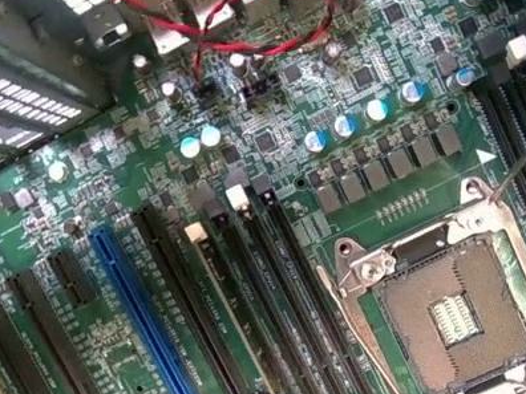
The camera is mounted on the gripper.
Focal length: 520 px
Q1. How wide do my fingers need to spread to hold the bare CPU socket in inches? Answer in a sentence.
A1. To fit around the bare CPU socket, the fingers should spread 1.9 inches.

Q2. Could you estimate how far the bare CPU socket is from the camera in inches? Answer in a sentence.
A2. The camera sees the bare CPU socket at a depth of 8.6 inches.

